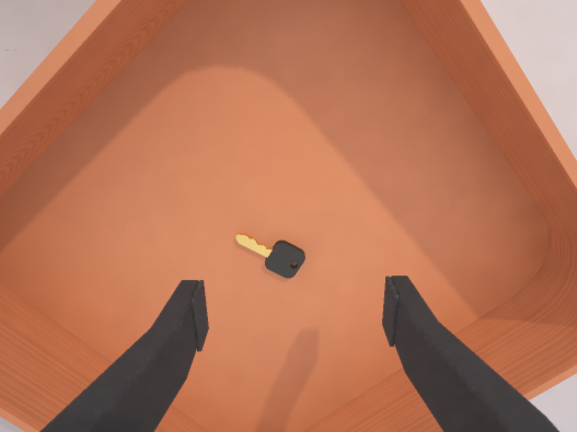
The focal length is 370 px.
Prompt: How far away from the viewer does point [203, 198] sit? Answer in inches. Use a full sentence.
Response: The z-distance from the camera to point [203, 198] is 7.5 in.

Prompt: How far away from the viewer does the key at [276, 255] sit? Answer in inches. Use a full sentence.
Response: The z-distance from the camera to the key at [276, 255] is 7.9 in.

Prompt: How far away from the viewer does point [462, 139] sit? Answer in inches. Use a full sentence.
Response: The z-distance from the camera to point [462, 139] is 7.0 in.

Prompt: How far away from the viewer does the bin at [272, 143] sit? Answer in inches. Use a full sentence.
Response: The z-distance from the camera to the bin at [272, 143] is 7.1 in.

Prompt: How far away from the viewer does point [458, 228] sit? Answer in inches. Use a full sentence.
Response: The z-distance from the camera to point [458, 228] is 7.7 in.

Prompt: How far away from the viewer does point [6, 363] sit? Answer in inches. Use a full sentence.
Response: The z-distance from the camera to point [6, 363] is 7.4 in.

